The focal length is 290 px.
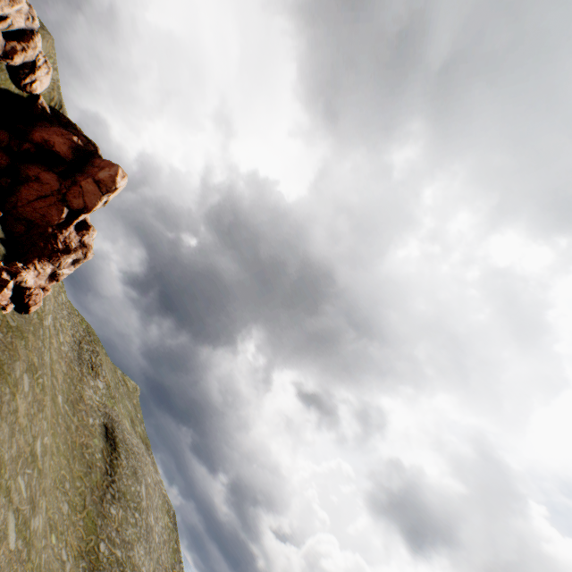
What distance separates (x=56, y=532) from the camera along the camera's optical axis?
17.9 meters

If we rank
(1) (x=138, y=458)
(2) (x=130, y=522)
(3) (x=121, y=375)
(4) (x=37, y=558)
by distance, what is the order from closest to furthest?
(4) (x=37, y=558), (2) (x=130, y=522), (1) (x=138, y=458), (3) (x=121, y=375)

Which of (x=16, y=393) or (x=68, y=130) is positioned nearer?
(x=16, y=393)

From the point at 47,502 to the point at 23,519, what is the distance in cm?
480

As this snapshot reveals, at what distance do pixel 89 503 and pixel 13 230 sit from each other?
22144 millimetres

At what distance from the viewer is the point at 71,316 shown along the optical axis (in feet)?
127

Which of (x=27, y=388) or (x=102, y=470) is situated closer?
(x=27, y=388)

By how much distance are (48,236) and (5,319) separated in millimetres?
6998

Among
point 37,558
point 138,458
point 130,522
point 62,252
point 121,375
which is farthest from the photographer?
point 121,375

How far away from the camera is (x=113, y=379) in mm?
46812

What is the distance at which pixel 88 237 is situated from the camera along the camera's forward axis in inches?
892

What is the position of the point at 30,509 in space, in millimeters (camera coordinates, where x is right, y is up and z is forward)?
(-13139, -11528, 14727)

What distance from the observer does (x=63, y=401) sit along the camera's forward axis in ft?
86.4

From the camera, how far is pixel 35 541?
48.7ft

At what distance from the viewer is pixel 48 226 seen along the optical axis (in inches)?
770

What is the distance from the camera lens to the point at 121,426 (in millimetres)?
36469

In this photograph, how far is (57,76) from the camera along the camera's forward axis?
71.4 feet

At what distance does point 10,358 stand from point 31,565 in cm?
1015

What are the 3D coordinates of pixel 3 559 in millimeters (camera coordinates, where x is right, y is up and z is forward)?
(-11629, -11262, 11758)

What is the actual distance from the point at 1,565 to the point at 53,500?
8478 millimetres

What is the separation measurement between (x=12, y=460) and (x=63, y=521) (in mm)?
10080

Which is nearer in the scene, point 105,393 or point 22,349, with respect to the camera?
point 22,349

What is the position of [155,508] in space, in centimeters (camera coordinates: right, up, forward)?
(-1694, -2885, 3700)
